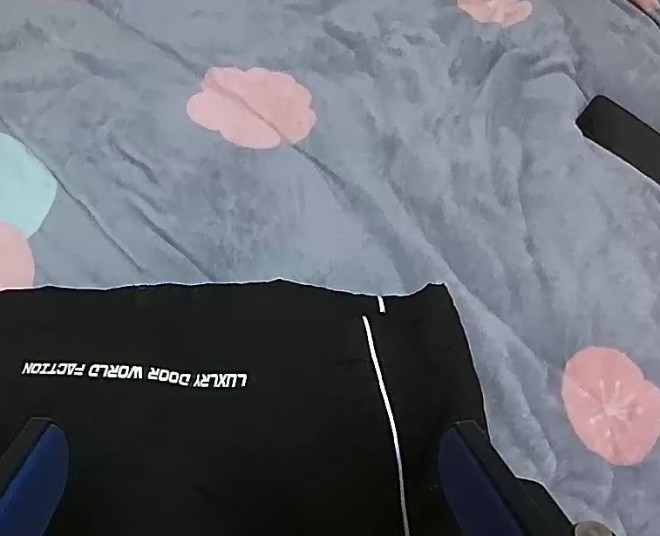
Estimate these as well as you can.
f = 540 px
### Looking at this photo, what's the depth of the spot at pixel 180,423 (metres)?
0.366

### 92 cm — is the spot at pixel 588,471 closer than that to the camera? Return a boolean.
true

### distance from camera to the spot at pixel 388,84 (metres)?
0.630

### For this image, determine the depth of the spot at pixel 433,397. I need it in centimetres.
39.9

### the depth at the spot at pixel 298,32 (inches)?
26.2

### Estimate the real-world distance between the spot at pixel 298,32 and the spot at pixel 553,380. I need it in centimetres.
52.1

